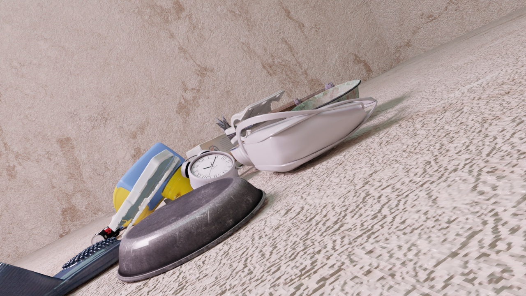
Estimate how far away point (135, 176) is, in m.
0.883
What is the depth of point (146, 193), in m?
0.733
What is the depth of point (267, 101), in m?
0.996
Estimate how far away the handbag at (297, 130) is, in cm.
61.2
